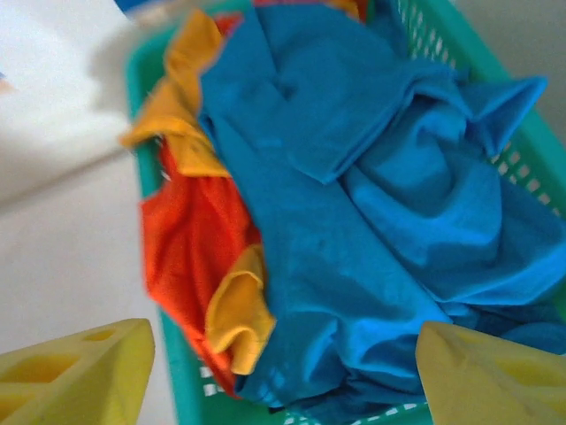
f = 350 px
From the lens, the crumpled teal-blue cloth t-shirt at (x=371, y=204) is about 177 mm away.
From the lens, the spot at (x=98, y=136) is about 392 mm away.
From the lens, the spot at (x=215, y=200) is about 231 mm away.
From the lens, the spot at (x=377, y=179) is about 179 mm away.
From the lens, the spot at (x=221, y=348) is about 193 mm away.
